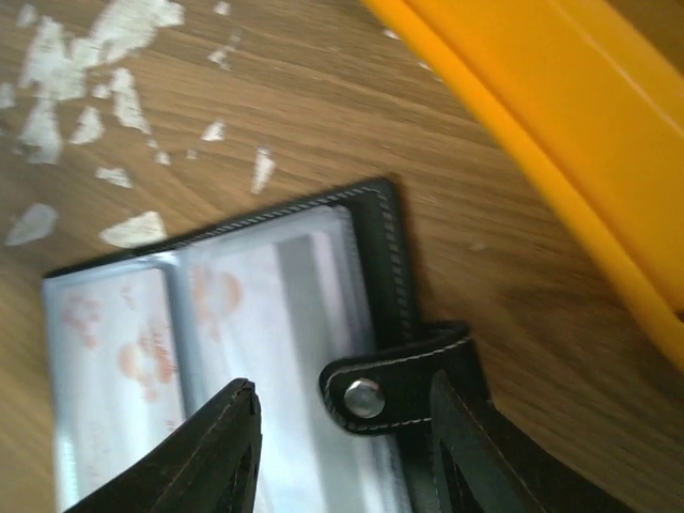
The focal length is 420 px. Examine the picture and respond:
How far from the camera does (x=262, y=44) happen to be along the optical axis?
0.135m

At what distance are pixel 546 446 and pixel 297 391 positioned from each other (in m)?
0.066

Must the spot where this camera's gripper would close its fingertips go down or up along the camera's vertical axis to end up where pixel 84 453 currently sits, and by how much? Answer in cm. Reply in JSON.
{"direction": "down", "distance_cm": 3.8}

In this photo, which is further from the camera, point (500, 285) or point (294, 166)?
point (294, 166)

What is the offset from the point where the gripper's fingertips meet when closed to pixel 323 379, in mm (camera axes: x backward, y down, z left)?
(-9, -2, 6)

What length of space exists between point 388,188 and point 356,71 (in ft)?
0.123

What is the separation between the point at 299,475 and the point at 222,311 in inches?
2.07

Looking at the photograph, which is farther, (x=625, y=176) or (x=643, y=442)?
(x=643, y=442)

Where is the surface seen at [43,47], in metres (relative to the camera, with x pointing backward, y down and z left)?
(-0.180, -0.092, 0.131)

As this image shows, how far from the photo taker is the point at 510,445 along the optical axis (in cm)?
6.3

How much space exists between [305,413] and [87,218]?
123mm

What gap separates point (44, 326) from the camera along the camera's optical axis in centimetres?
18.1

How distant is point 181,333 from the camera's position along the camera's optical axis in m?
0.135

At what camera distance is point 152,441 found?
139 millimetres

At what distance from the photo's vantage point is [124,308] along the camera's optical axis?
0.471 feet

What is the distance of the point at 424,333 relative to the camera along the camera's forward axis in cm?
11.2

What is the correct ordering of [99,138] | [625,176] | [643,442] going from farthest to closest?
[99,138] > [643,442] > [625,176]

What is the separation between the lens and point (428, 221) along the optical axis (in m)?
0.114

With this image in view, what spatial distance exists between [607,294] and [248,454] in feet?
0.296

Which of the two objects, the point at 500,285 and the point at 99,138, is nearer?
the point at 500,285

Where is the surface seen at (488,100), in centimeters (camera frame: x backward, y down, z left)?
(-7.5, -2.9, -2.6)

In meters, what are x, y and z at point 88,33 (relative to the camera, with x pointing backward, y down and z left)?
(-0.169, -0.092, 0.104)

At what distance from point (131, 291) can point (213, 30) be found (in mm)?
94

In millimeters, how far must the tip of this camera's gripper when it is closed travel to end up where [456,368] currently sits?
27

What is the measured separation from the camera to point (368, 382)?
0.100 m

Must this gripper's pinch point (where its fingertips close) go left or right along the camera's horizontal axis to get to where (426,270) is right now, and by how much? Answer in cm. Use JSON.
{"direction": "right", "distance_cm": 2.2}

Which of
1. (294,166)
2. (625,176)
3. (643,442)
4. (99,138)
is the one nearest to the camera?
(625,176)
